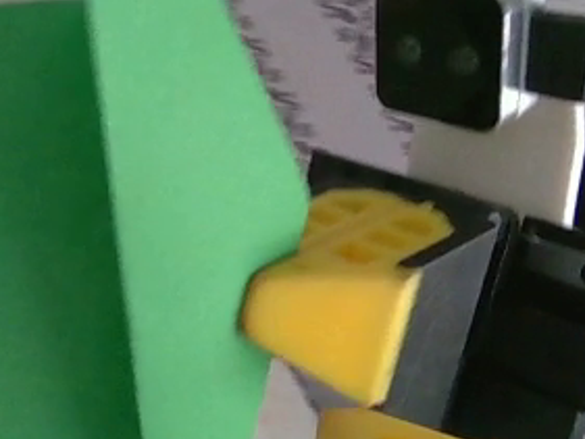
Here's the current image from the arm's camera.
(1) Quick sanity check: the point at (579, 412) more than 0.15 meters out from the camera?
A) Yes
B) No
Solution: A
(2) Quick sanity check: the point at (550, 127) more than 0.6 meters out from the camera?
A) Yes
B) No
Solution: B
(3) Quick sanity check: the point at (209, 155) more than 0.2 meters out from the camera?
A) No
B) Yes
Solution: A
